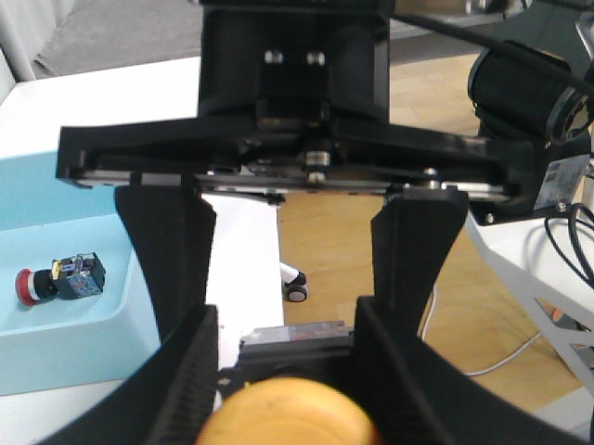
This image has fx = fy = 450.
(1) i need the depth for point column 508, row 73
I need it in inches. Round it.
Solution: It's 15 in away.
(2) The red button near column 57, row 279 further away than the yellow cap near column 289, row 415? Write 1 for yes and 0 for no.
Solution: 1
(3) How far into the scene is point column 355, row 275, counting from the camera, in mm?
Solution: Somewhere near 1457 mm.
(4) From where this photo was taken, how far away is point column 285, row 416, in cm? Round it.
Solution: Roughly 7 cm.
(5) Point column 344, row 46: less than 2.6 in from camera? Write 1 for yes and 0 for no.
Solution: 0
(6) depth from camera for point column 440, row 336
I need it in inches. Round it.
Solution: Roughly 49 in.
